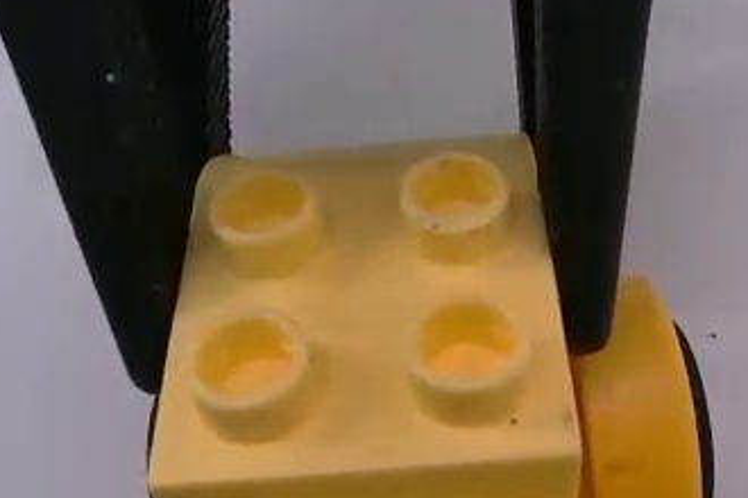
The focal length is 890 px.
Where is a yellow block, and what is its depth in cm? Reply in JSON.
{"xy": [368, 399], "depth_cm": 6.8}
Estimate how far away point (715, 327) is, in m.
0.14
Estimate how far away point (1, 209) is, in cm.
15.8
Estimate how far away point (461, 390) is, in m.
0.07
